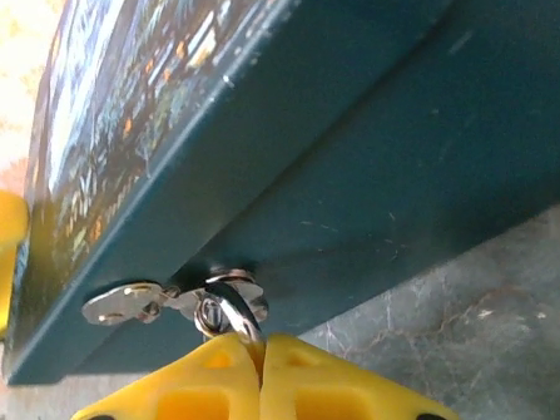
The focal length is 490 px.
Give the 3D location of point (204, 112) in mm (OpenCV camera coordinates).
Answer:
(-10, -13, 63)

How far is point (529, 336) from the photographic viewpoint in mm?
95

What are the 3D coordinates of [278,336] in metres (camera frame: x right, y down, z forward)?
(0.000, 0.023, 0.090)

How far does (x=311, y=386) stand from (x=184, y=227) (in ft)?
0.106

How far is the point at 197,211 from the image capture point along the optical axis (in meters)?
0.080

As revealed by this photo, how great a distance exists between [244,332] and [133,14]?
2.60 inches

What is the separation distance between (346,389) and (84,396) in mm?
319

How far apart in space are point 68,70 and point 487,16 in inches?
4.87

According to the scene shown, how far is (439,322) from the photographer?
0.112m

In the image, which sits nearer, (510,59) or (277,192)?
(510,59)

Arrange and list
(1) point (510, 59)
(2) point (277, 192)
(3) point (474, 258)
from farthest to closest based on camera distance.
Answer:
(3) point (474, 258), (2) point (277, 192), (1) point (510, 59)

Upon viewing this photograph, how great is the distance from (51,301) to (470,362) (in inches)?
3.55

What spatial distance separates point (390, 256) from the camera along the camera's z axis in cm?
11.1

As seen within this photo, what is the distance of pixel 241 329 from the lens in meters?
0.095

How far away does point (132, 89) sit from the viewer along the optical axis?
0.287 feet

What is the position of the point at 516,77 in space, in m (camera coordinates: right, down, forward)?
(0.033, -0.018, 0.067)

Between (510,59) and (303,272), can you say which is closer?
(510,59)

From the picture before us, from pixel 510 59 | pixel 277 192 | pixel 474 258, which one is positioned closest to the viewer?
pixel 510 59

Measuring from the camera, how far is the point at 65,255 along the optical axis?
0.104 metres

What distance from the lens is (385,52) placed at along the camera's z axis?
5.8 cm

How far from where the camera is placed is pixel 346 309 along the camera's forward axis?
136mm

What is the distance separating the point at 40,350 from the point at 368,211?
0.287ft

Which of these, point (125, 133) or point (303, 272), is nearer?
point (125, 133)
